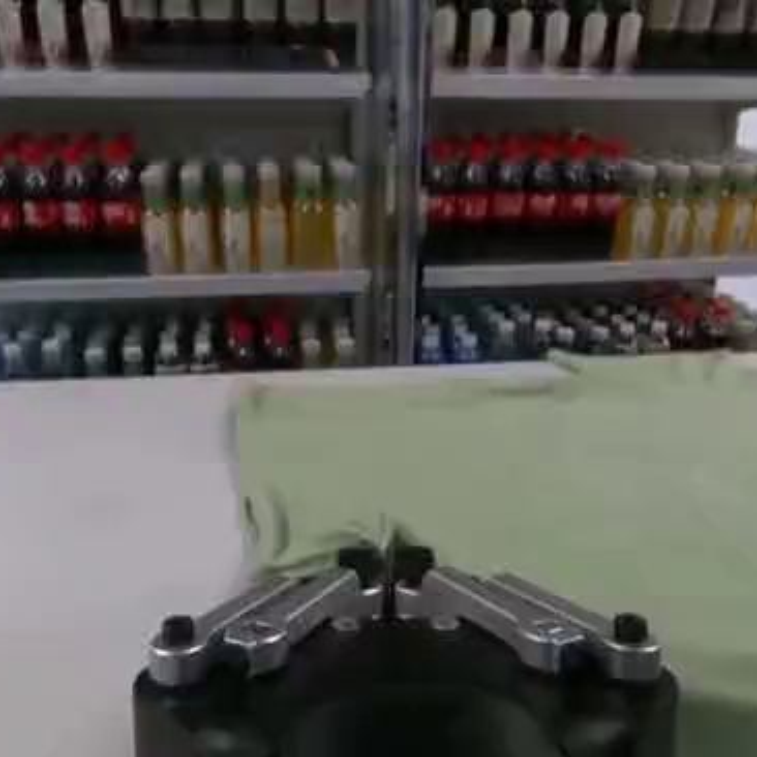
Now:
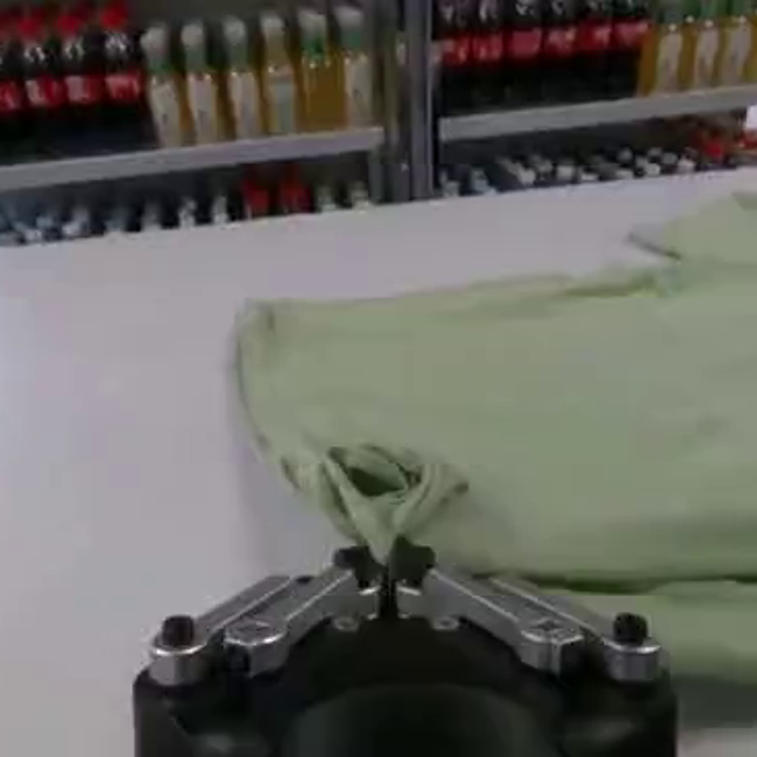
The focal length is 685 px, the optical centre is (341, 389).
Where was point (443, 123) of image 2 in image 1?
[427, 271]
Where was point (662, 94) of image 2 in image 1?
[636, 259]
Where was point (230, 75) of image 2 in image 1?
[224, 213]
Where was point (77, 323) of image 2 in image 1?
[28, 478]
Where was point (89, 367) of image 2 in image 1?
[31, 535]
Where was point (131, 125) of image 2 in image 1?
[122, 251]
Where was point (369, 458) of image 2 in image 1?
hidden
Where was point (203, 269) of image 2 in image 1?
[171, 423]
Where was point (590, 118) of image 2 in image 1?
[568, 277]
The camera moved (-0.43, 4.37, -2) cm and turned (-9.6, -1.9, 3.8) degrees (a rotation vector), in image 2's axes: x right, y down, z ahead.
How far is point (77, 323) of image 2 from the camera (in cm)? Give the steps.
Match in image 1: (28, 478)
Lens distortion: small
Corrected for the turn = (28, 478) rotated by (9.6, 1.9, -3.8) degrees = (61, 382)
Shift in y = 382 − 323 = 59 px
Pixels from centre = 382 − 389 = -7 px
Depth = (focal length × move down − pixels from centre × move ahead) / shift = (685 × 4.37 − (-7) × (-2)) / 59 = (2993.45 − 14) / 59 = 2979.45 / 59 = 50.5 cm
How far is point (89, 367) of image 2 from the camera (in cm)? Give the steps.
Match in image 1: (31, 535)
Lens distortion: small
Corrected for the turn = (31, 535) rotated by (9.6, 1.9, -3.8) degrees = (71, 436)
Shift in y = 436 − 367 = 69 px
Pixels from centre = 436 − 389 = 47 px
Depth = (focal length × move down − pixels from centre × move ahead) / shift = (685 × 4.37 − 47 × (-2)) / 69 = (2993.45 − (-94)) / 69 = 3087.45 / 69 = 44.7 cm
